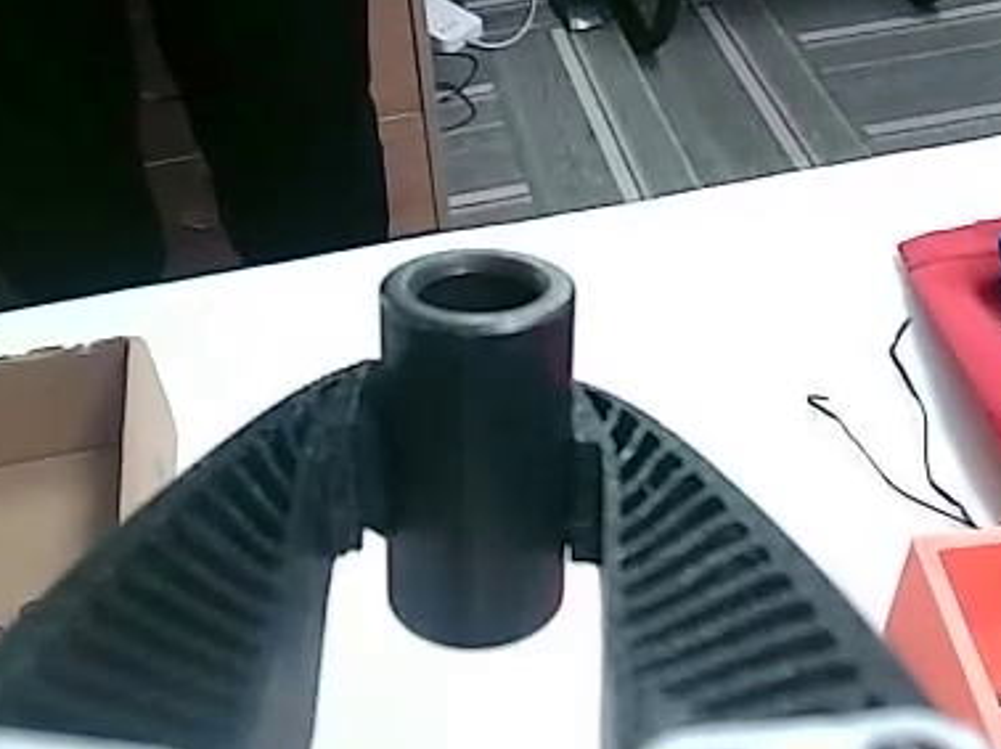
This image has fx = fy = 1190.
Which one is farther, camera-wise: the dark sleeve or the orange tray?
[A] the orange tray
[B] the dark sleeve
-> A
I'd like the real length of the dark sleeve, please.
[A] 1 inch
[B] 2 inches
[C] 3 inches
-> B
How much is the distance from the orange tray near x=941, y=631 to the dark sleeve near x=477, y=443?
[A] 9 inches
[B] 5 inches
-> A
